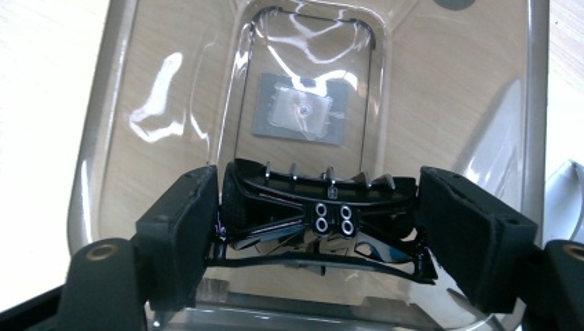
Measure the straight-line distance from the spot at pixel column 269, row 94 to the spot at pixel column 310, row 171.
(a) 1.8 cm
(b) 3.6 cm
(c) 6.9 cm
c

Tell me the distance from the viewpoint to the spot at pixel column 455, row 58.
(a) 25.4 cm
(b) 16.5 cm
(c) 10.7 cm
a

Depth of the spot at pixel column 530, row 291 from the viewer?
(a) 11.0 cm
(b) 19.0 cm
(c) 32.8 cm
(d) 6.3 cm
d

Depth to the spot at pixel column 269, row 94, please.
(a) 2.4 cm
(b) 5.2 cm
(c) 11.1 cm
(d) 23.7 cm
d

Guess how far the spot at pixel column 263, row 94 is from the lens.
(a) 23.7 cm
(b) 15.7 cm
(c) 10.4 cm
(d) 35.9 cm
a

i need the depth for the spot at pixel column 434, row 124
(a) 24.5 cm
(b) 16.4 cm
a

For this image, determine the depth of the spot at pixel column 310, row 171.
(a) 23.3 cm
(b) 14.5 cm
a

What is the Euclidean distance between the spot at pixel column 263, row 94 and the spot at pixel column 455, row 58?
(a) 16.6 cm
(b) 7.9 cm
a

